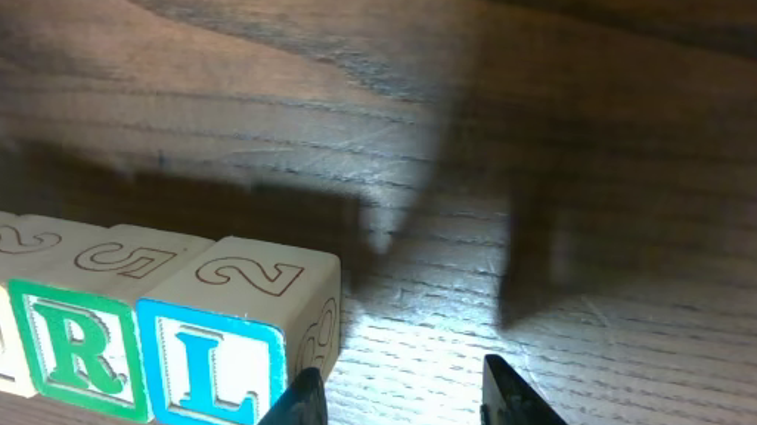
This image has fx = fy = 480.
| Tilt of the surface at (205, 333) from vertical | 87 degrees |
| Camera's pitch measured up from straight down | 24 degrees |
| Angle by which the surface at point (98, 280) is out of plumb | 2 degrees |
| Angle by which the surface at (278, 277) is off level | 87 degrees |
